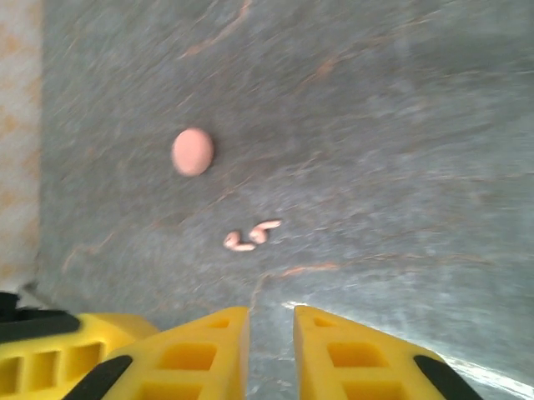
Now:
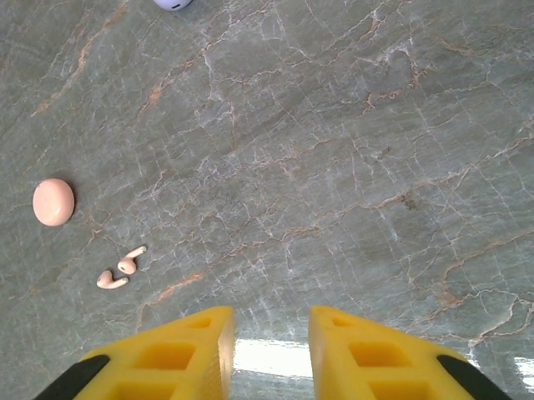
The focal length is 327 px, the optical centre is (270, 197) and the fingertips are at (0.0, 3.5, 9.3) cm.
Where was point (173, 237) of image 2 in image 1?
[315, 221]
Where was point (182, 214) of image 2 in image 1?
[330, 201]
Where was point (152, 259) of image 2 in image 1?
[285, 235]
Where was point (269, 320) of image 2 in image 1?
[403, 333]
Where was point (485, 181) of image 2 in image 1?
out of view
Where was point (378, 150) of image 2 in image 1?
out of view
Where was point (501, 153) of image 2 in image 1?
out of view
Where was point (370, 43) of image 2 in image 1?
out of view
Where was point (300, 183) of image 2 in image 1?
[486, 210]
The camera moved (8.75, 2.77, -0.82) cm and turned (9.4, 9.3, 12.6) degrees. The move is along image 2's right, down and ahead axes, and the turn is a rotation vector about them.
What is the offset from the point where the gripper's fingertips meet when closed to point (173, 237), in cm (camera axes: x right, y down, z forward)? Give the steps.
Match in image 1: (315, 221)
Lens distortion: small
Without the rotation = (315, 221) rotated by (-9.4, -9.3, -12.6) degrees = (273, 270)
Parallax in x = 273 - 173 = 100 px
Pixels from centre = 273 - 270 = 3 px
Depth = (focal length * move right - pixels from centre * move ahead) / parallax = (327 * 8.75 - 3 * (-0.82)) / 100 = (2861.25 - (-2.46)) / 100 = 2863.71 / 100 = 28.6 cm
Right of the camera = (x - centre x) * depth / focal length = (173 - 270) * 28.6 / 327 = -8.5 cm
Down from the camera = (y - centre y) * depth / focal length = (237 - 197) * 28.6 / 327 = 3.5 cm
Offset = (right, down, depth) - fingertips = (-8.5, 3.5, 28.6) - (0.0, 3.5, 9.3) = (-8.5, 0.0, 19.3) cm
If I closed now, would that point be between the fingertips? no
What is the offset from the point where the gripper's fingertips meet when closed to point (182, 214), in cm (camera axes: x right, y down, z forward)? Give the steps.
Match in image 1: (330, 201)
Lens distortion: small
Without the rotation = (330, 201) rotated by (-9.4, -9.3, -12.6) degrees = (282, 247)
Parallax in x = 282 - 182 = 100 px
Pixels from centre = 282 - 270 = 12 px
Depth = (focal length * move right - pixels from centre * move ahead) / parallax = (327 * 8.75 - 12 * (-0.82)) / 100 = (2861.25 - (-9.84)) / 100 = 2871.09 / 100 = 28.7 cm
Right of the camera = (x - centre x) * depth / focal length = (182 - 270) * 28.7 / 327 = -7.7 cm
Down from the camera = (y - centre y) * depth / focal length = (214 - 197) * 28.7 / 327 = 1.5 cm
Offset = (right, down, depth) - fingertips = (-7.7, 1.5, 28.7) - (0.0, 3.5, 9.3) = (-7.7, -2.0, 19.4) cm
If I closed now, would that point be between the fingertips? no
